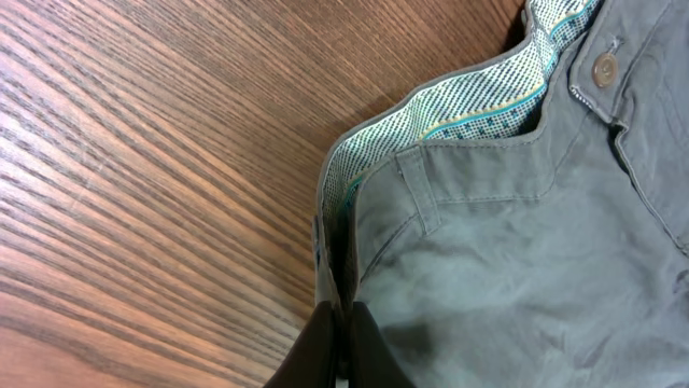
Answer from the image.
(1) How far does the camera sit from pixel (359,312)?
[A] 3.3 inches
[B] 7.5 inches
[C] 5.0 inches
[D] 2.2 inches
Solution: [A] 3.3 inches
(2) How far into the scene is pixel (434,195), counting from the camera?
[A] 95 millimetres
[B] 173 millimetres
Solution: [B] 173 millimetres
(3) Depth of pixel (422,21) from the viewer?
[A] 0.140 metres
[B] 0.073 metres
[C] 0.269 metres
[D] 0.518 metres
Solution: [A] 0.140 metres
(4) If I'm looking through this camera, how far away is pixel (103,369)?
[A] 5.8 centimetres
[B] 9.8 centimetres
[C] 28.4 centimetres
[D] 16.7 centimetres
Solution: [D] 16.7 centimetres
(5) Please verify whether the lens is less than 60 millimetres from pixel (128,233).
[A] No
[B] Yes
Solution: [A] No
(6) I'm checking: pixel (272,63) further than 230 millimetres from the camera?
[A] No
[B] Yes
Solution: [A] No
